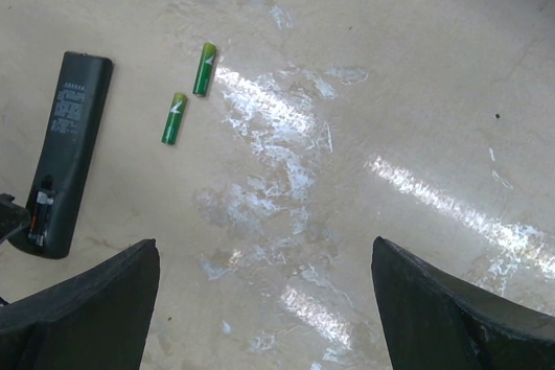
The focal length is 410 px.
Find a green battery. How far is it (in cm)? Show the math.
Position in the image: (204, 72)
Edges: (199, 95), (210, 44)
Size in the image = sqrt((210 - 199)^2 + (95 - 44)^2) = 52 px
Actual size: about 4.4 cm
Depth = focal length * actual size / size in the image = 410 * 4.4 / 52 = 34.7 cm
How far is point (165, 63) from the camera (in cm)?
35.4
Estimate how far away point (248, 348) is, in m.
0.32
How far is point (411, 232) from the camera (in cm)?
29.7
